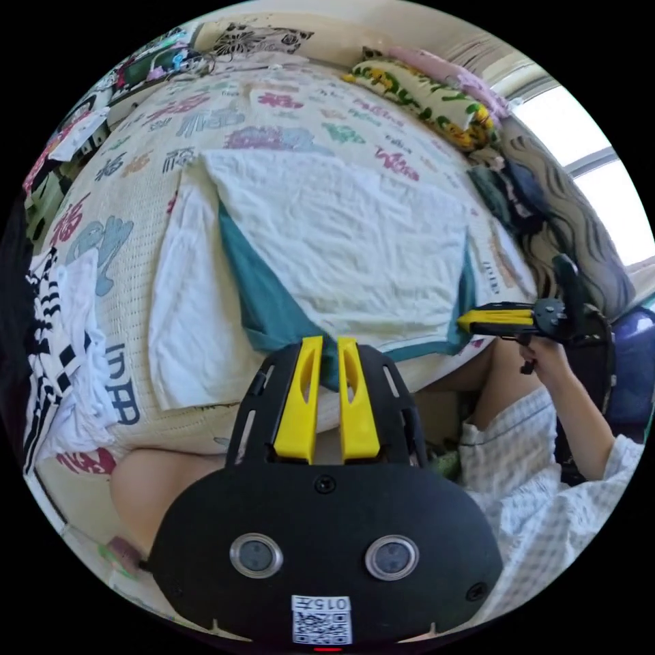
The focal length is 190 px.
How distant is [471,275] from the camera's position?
15.52 inches

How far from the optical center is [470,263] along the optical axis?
40.8cm

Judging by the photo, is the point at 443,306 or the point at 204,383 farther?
the point at 443,306

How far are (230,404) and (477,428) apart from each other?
565mm

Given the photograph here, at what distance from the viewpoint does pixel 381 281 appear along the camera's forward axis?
29.9 cm

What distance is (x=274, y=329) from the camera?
21.5 centimetres

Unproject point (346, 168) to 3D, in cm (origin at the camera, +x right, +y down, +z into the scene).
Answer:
(3.2, -35.6, 31.9)

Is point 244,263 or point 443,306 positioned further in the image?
point 443,306

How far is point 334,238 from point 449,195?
0.52 m

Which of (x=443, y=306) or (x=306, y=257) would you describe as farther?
(x=443, y=306)

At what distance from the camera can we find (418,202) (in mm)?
377

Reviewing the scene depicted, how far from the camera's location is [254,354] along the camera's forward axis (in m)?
0.22

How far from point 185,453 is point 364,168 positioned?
0.64 m

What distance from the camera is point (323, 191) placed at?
28.9 centimetres

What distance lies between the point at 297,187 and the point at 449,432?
1682 mm

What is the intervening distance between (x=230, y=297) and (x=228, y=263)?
0.05 meters

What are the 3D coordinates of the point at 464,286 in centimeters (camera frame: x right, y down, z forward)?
(30.7, -10.9, 37.3)

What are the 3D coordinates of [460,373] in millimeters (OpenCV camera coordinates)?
(453, 137, 574)

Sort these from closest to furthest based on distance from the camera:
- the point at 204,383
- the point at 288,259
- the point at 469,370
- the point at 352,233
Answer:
1. the point at 204,383
2. the point at 288,259
3. the point at 352,233
4. the point at 469,370

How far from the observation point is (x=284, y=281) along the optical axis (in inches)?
9.36

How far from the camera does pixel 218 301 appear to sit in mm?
211

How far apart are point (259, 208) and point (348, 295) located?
194mm

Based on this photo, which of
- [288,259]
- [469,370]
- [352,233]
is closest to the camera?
[288,259]
